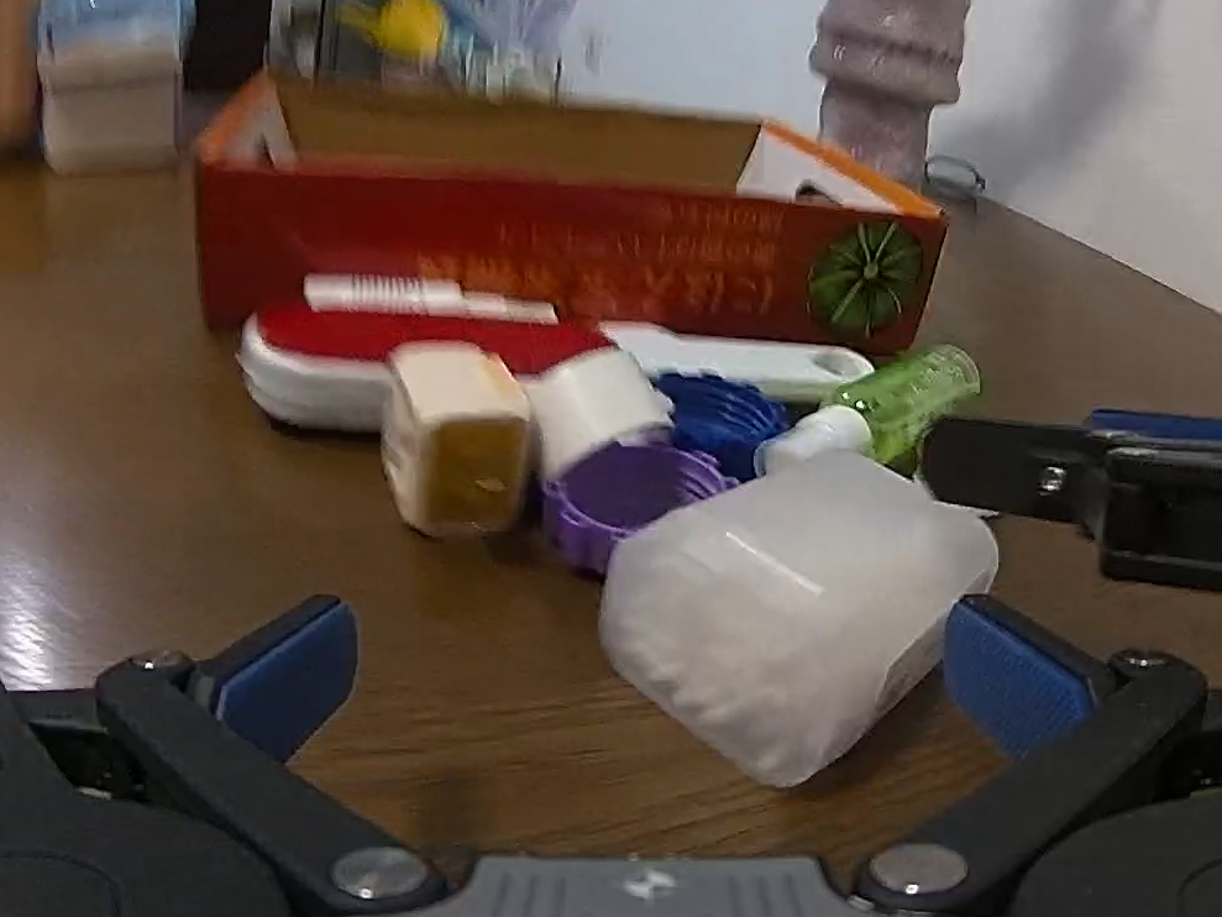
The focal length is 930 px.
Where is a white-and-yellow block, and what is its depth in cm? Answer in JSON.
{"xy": [461, 455], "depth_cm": 24.5}
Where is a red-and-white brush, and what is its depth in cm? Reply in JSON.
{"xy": [345, 336], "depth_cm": 29.7}
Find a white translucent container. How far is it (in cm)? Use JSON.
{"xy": [795, 616], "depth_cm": 18.4}
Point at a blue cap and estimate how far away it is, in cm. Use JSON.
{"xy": [720, 412], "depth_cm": 31.6}
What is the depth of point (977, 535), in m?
0.227
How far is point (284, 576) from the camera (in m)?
0.227
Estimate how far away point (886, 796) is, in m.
0.192
